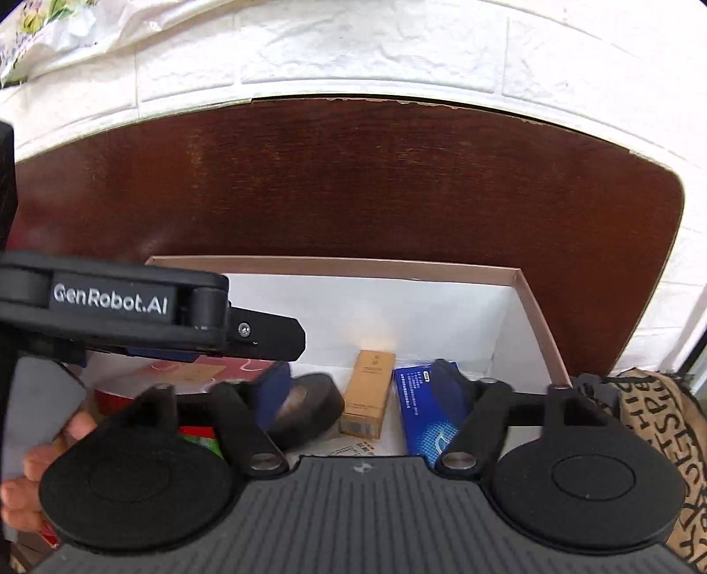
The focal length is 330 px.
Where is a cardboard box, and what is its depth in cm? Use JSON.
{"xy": [366, 391], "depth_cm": 24.4}
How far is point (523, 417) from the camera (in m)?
0.079
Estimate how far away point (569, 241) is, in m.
0.214
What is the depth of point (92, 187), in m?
0.218
